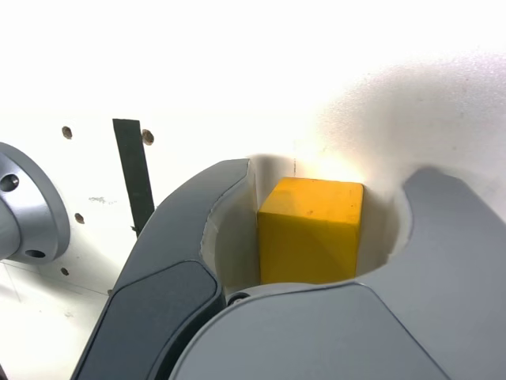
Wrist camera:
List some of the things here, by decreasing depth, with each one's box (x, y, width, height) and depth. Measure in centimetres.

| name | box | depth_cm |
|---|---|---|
| black tape strip | [113, 119, 41, 118] | 18.3 |
| yellow cube | [258, 178, 105, 105] | 12.0 |

